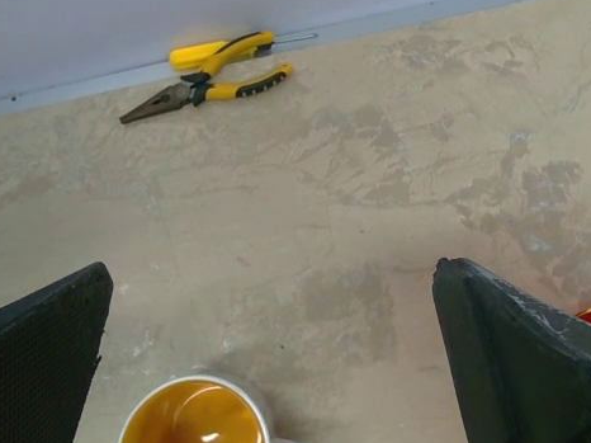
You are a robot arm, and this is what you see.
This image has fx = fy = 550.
To be level with the mug at pixel x=195, y=434, the gripper must still advance 51 mm.
Laterally, the mug at pixel x=195, y=434 lies away from the gripper tips by 78 mm to the left.
